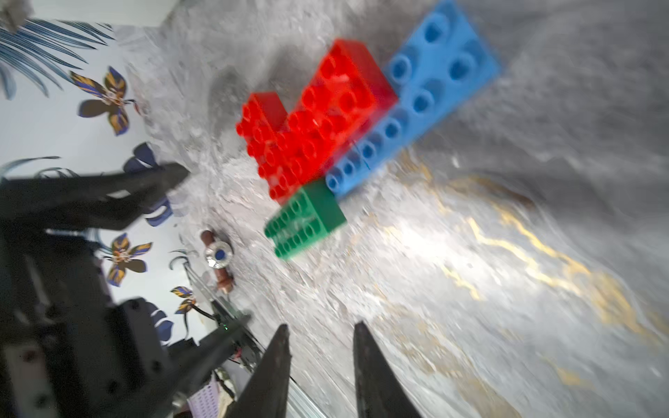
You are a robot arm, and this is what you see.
Query: Find the true width of the green brick.
(A) 2.4 inches
(B) 0.5 inches
(C) 1.1 inches
Result: C
